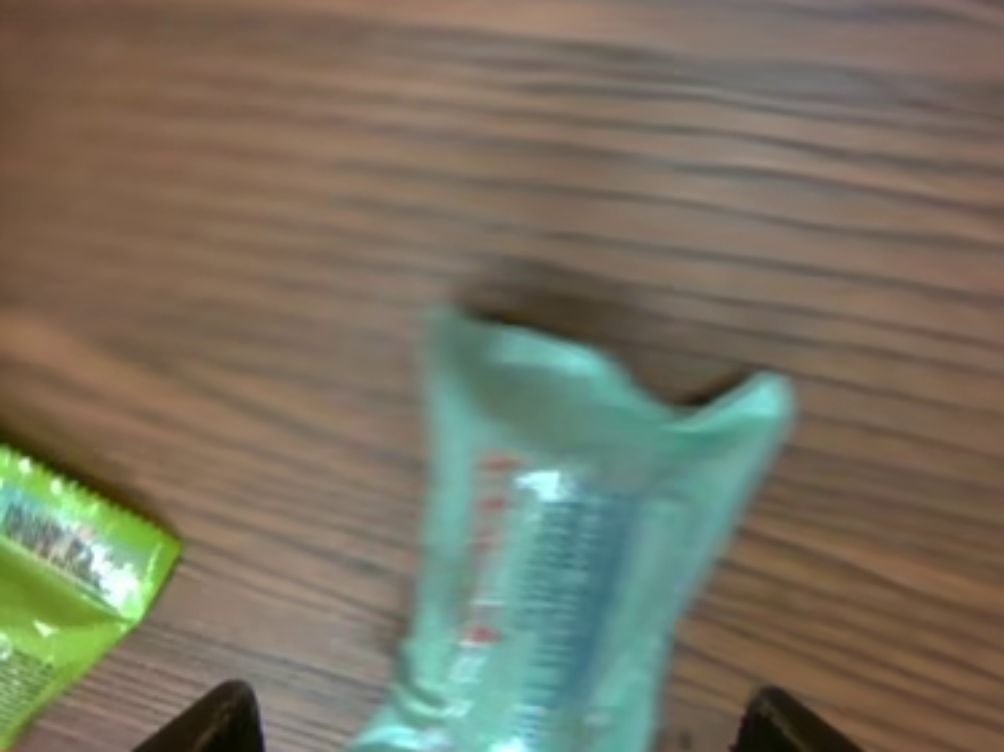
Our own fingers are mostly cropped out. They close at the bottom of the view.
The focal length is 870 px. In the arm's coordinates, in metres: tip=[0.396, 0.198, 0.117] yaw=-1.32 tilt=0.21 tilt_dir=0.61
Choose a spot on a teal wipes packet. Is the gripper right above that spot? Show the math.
Teal wipes packet: pixel (594, 482)
Spot straight below the gripper: (525, 492)
Offset right in the image ~ 0.014 m
Offset up in the image ~ 0.003 m
Image right, in the arm's axes = (cos(yaw), sin(yaw)) = (cos(-1.32), sin(-1.32)) = (0.248, -0.969)
Image up, in the arm's axes = (-sin(yaw), cos(yaw)) = (0.969, 0.248)
Move = offset right * image right + offset up * image up = 0.014 * (0.248, -0.969) + 0.003 * (0.969, 0.248) = (0.006, -0.013) m
Goal = tip + move = (0.396, 0.198) + (0.006, -0.013) = (0.402, 0.185) m
Distance to move = sqrt(0.006**2 + (-0.013)**2) = 0.014 m
Lined up (within 0.02 m)? 0.014 < 0.02, so yes
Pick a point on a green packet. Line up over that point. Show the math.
Green packet: pixel (22, 565)
Spot straight below the gripper: (525, 492)
Offset right in the image ~ -0.127 m
Offset up in the image ~ -0.033 m
Image right, in the arm's axes = (cos(yaw), sin(yaw)) = (cos(-1.32), sin(-1.32)) = (0.248, -0.969)
Image up, in the arm's axes = (-sin(yaw), cos(yaw)) = (0.969, 0.248)
Move = offset right * image right + offset up * image up = -0.127 * (0.248, -0.969) + (-0.033) * (0.969, 0.248) = (-0.063, 0.115) m
Goal = tip + move = (0.396, 0.198) + (-0.063, 0.115) = (0.333, 0.313) m
Distance to move = sqrt((-0.063)**2 + 0.115**2) = 0.131 m
Already lined up (within 0.02 m)? 0.131 >= 0.02, so no
